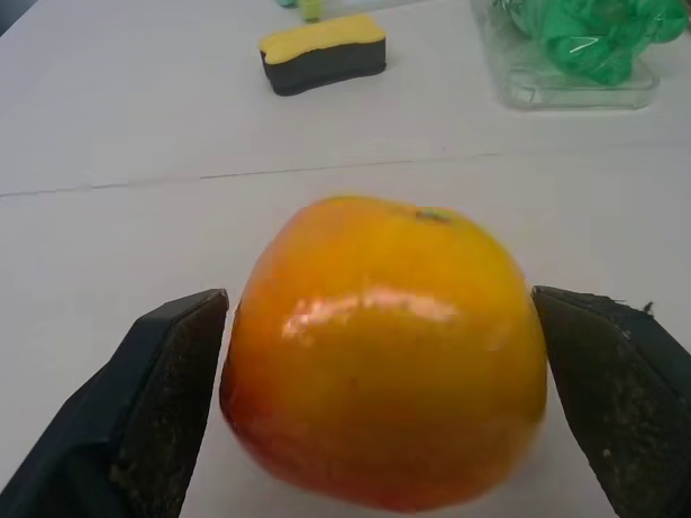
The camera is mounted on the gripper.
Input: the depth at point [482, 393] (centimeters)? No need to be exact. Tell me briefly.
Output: The z-distance from the camera to point [482, 393] is 7 cm.
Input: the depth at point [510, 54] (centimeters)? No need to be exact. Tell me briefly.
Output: The z-distance from the camera to point [510, 54] is 26 cm.
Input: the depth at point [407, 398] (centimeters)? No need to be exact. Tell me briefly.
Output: The z-distance from the camera to point [407, 398] is 7 cm.
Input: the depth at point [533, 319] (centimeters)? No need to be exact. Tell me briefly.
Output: The z-distance from the camera to point [533, 319] is 8 cm.
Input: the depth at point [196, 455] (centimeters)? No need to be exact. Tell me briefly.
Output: The z-distance from the camera to point [196, 455] is 8 cm.
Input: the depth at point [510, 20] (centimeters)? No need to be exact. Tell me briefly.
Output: The z-distance from the camera to point [510, 20] is 27 cm.
